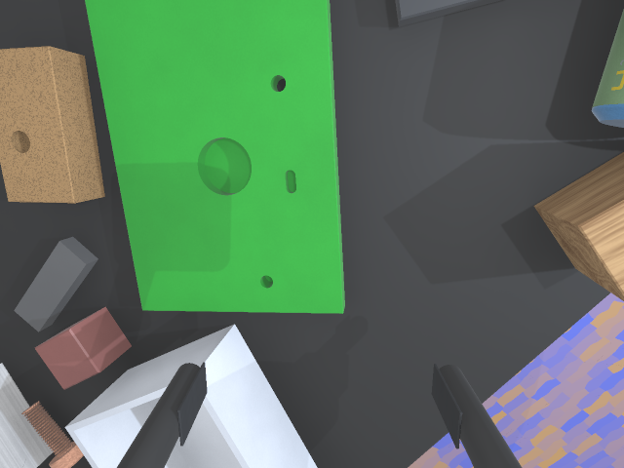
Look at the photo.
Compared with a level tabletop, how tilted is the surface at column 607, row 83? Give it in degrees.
88°

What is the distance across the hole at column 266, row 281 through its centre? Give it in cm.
0.7 cm

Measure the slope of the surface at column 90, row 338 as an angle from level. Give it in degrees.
90°

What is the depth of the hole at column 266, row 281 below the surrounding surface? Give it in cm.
0.9 cm

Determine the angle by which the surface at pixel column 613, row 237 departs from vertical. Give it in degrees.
90°

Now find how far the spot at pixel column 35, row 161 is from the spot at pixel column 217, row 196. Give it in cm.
9.9 cm

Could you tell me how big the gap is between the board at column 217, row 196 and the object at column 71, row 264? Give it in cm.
3.2 cm

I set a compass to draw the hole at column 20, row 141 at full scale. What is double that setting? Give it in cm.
1.2 cm

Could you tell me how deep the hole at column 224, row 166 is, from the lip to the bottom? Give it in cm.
0.8 cm

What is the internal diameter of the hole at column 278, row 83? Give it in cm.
0.8 cm

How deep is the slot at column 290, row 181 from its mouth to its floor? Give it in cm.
0.5 cm

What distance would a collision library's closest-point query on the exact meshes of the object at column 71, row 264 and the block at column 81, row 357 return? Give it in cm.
1.2 cm

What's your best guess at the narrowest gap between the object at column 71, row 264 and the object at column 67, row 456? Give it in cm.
5.8 cm

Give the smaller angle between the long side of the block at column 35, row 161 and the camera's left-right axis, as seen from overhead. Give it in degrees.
89°

